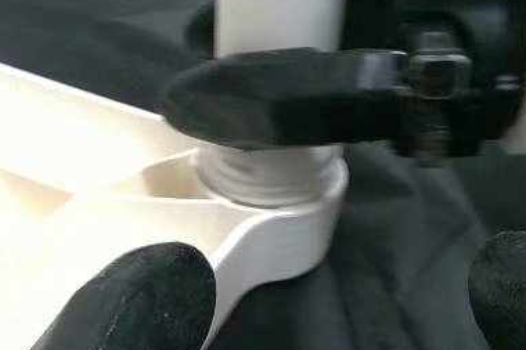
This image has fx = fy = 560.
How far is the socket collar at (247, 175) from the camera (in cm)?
20.1
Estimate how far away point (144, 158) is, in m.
0.212
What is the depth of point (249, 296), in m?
0.203
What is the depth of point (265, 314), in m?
0.197
